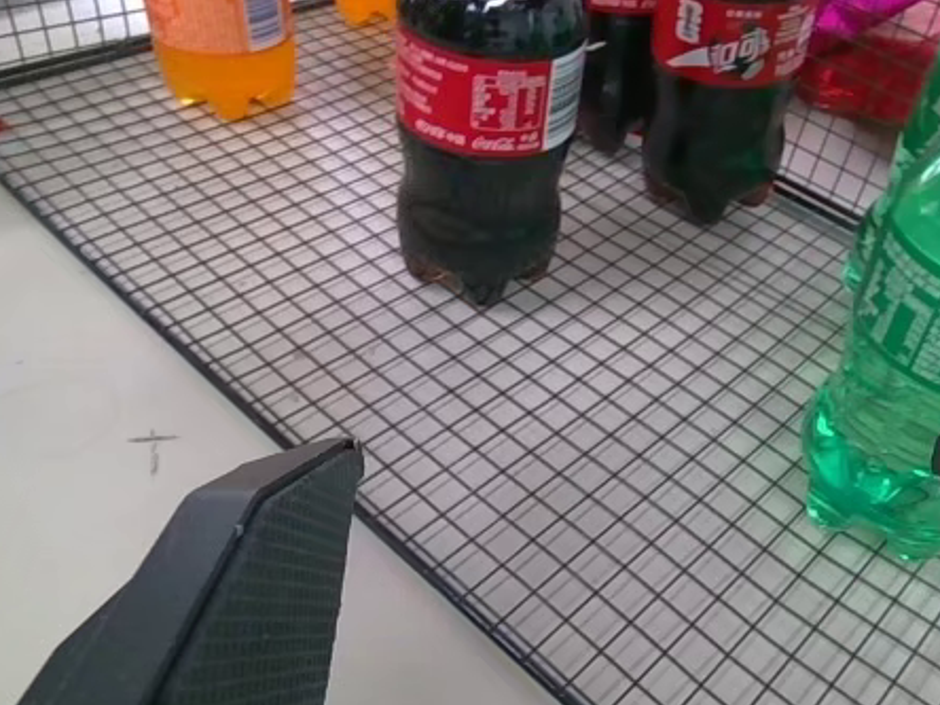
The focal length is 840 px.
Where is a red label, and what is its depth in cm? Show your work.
Position in the image: (720, 43)
Opposite edges: (656, 28), (805, 43)
Span in the image = √((805 - 656)² + (43 - 28)²) = 150 px
Physical span ≈ 5.7 cm
Depth = focal length × physical span / span in the image = 840 × 5.7 / 150 = 31.9 cm
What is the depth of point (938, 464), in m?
0.105
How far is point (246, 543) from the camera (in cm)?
7.2
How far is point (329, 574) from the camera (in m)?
0.090
